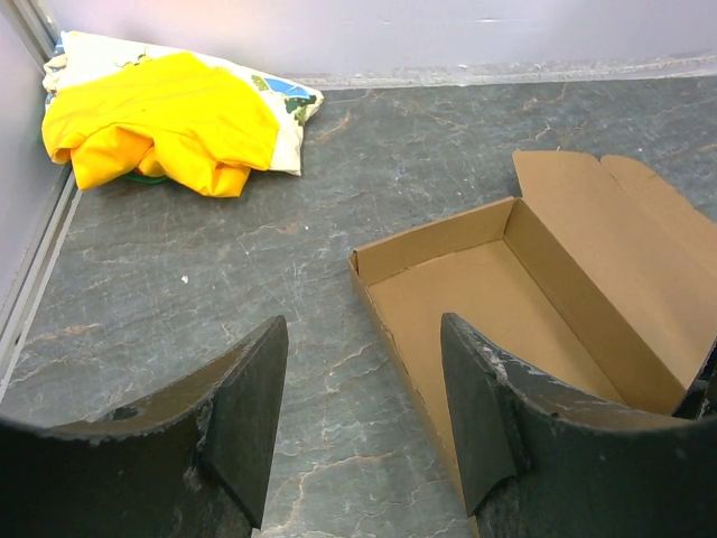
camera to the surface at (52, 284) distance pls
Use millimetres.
464 millimetres

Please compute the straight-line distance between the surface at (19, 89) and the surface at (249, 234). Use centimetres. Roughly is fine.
36 centimetres

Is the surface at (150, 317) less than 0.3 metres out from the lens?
No

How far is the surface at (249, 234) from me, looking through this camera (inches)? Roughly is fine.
20 inches

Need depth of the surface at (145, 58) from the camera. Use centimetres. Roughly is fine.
55 centimetres

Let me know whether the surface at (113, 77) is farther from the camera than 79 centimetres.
No

